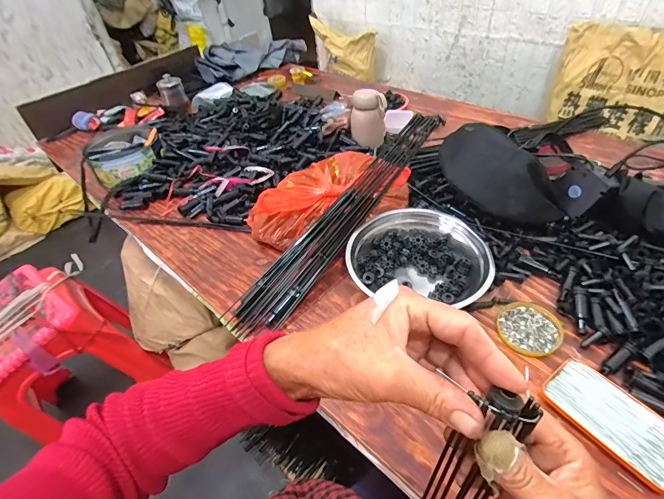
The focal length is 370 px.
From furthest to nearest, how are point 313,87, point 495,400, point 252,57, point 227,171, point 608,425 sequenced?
point 252,57 > point 313,87 > point 227,171 > point 608,425 > point 495,400

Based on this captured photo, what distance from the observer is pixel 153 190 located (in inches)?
34.51

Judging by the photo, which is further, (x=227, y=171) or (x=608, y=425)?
(x=227, y=171)

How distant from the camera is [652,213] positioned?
1.850ft

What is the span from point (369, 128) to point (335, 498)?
75.0cm

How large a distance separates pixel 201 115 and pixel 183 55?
0.404 meters

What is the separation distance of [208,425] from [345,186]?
0.492 m

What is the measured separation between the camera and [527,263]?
2.007ft

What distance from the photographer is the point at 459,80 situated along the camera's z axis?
193.4 cm

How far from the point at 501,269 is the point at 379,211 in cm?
22.9

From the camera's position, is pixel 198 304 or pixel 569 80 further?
pixel 569 80

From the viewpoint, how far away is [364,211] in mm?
660

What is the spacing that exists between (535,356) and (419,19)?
1.930 m

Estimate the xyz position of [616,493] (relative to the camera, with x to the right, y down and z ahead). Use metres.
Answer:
(0.304, 0.261, 0.391)

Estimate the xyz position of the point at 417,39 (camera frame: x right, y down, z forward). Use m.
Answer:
(0.456, -1.123, 1.954)

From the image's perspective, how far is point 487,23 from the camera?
1.691 meters

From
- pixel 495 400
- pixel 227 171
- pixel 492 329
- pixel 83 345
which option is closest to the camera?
pixel 495 400

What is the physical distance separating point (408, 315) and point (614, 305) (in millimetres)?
459

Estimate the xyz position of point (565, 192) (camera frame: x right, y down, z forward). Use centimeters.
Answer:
(40.7, -9.9, 63.6)

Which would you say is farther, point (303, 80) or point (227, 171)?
point (303, 80)

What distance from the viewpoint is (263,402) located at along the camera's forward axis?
25.9 centimetres

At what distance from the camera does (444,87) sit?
2.010m

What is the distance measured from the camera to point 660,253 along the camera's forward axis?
1.863 ft
